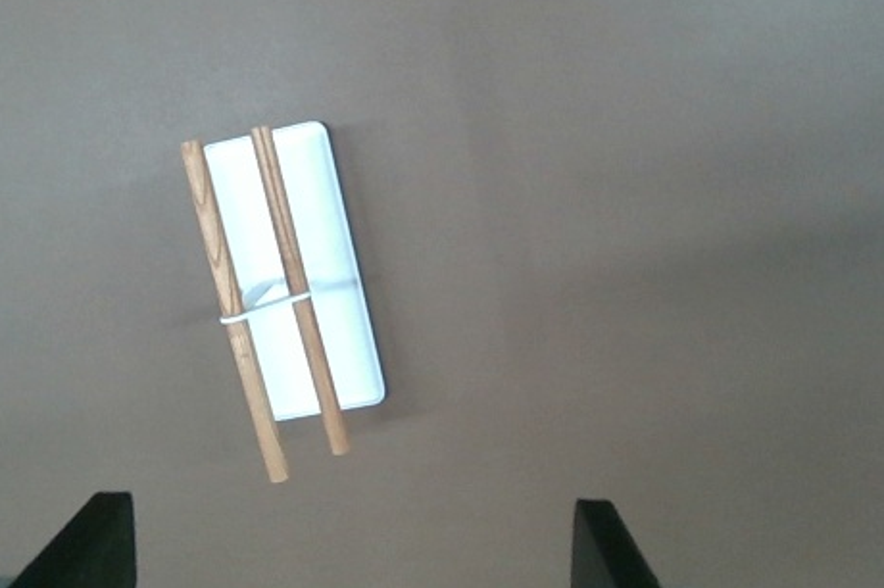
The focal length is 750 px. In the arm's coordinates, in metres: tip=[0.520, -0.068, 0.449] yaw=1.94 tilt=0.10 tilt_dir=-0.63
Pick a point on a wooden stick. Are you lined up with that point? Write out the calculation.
Wooden stick: pixel (193, 150)
Spot straight below the gripper: (437, 255)
Gap right in the image ≈ -0.152 m
Gap up in the image ≈ 0.089 m
Image right, in the arm's axes = (cos(yaw), sin(yaw)) = (cos(1.94), sin(1.94)) = (-0.361, 0.933)
Image up, in the arm's axes = (-sin(yaw), cos(yaw)) = (-0.933, -0.361)
Move = gap right × image right + gap up × image up = -0.152 × (-0.361, 0.933) + 0.089 × (-0.933, -0.361) = (-0.028, -0.174) m
New position = tip + move = (0.520, -0.068) + (-0.028, -0.174) = (0.492, -0.242) m
Length of the move = √((-0.028)² + (-0.174)²) = 0.176 m
Lined up (within 0.02 m)? 0.176 ≥ 0.02, so no
